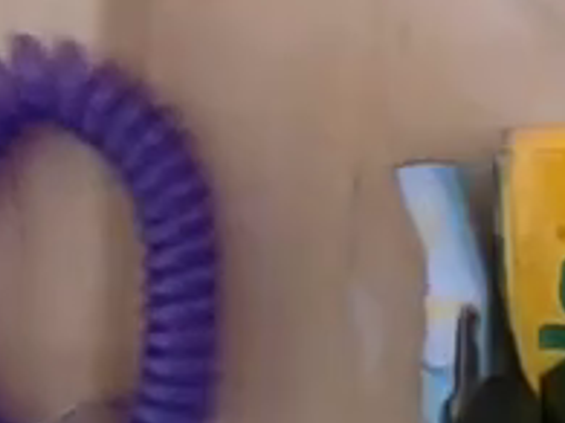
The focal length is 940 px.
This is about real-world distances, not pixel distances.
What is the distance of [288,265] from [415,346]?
0.062 feet

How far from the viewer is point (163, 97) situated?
0.117m

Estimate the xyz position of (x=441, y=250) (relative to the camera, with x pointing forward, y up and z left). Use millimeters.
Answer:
(108, -5, -19)

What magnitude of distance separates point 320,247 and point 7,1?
0.046 m

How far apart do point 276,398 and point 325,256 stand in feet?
0.063

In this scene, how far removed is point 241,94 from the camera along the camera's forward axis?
117 millimetres

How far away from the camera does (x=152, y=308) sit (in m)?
0.116

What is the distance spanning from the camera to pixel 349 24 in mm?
114

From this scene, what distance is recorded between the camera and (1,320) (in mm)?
122

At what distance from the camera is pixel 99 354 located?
12.1 cm

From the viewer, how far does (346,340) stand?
4.66 inches

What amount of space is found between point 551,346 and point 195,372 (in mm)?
43

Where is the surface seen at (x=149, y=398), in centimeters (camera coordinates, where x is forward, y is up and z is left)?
(11.7, -2.3, 1.6)

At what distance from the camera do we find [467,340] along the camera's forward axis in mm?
107

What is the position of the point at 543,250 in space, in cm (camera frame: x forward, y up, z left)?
(10.2, -0.4, -2.9)

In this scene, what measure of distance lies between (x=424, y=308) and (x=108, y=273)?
39 mm

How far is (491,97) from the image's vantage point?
0.114 m

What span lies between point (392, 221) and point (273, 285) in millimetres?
17
